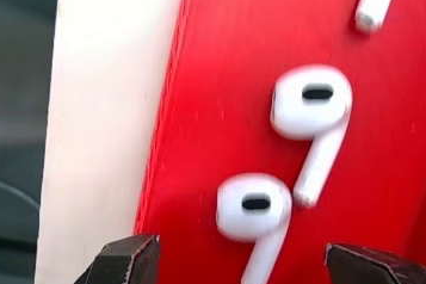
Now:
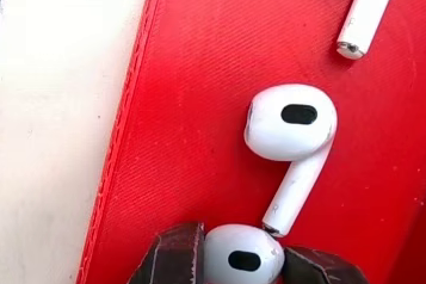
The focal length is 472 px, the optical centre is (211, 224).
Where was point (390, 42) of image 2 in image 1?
[403, 13]
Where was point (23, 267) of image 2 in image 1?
[84, 235]
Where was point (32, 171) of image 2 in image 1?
[90, 148]
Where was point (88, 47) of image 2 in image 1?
[135, 35]
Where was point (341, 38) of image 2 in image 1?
[358, 12]
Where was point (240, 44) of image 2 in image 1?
[268, 24]
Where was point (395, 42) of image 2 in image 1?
[407, 13]
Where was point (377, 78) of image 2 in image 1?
[393, 47]
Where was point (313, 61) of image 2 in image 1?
[333, 35]
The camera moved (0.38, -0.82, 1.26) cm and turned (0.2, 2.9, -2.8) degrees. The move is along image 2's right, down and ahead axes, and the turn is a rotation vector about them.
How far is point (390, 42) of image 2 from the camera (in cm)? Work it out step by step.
In image 1: (403, 13)
Lens distortion: small
Corrected for the turn = (403, 13) rotated by (-0.2, -2.9, 2.8) degrees = (385, 28)
Parallax in y = 28 - 42 = -14 px
Pixels from centre = 28 - 224 = -196 px
Depth = (focal length * move down - pixels from centre * move ahead) / parallax = (472 * (-0.82) - (-196) * 1.26) / (-14) = (-387.04 - (-246.96)) / (-14) = -140.08 / (-14) = 10.0 cm
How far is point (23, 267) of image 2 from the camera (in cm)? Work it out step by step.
In image 1: (84, 235)
Lens distortion: small
Corrected for the turn = (84, 235) rotated by (-0.2, -2.9, 2.8) degrees = (58, 230)
Parallax in y = 230 - 267 = -37 px
Pixels from centre = 230 - 224 = 6 px
Depth = (focal length * move down - pixels from centre * move ahead) / parallax = (472 * (-0.82) - 6 * 1.26) / (-37) = (-387.04 - 7.56) / (-37) = -394.6 / (-37) = 10.7 cm
